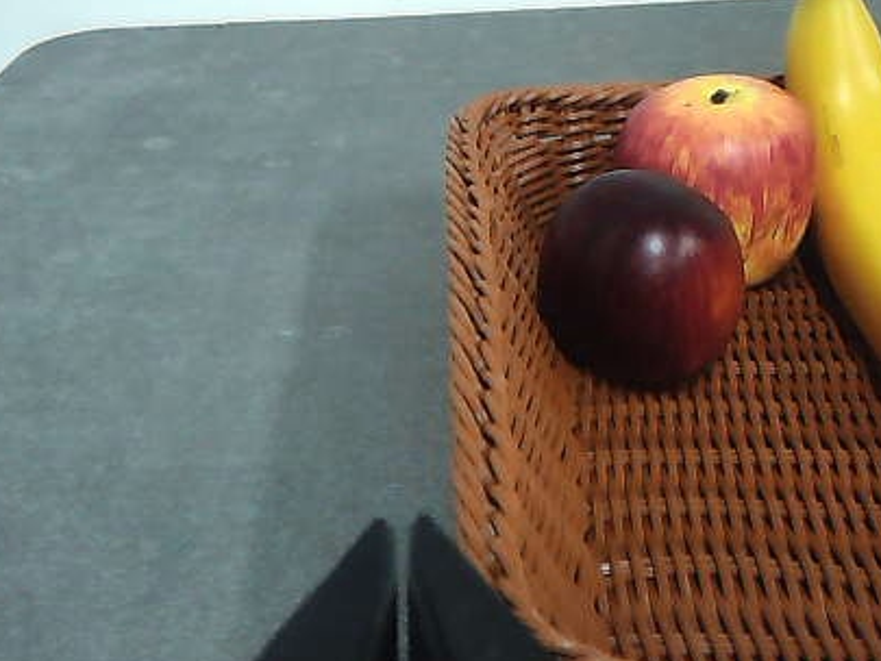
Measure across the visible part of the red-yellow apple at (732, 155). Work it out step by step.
True size ≈ 7.0 cm
Edges: (659, 87), (807, 224)
Size in pixels = √((807 − 659)² + (224 − 87)²) = 202 px
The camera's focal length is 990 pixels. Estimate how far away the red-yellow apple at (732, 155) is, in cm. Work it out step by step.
Distance from the camera = focal length × true size / size in pixels = 990 × 7.0 / 202 = 34.3 cm
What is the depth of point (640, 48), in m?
0.623
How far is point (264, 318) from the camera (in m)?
0.379
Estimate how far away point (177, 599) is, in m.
0.266
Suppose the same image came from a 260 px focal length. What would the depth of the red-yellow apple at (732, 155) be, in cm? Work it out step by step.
Distance from the camera = focal length × true size / size in pixels = 260 × 7.0 / 202 = 9.0 cm
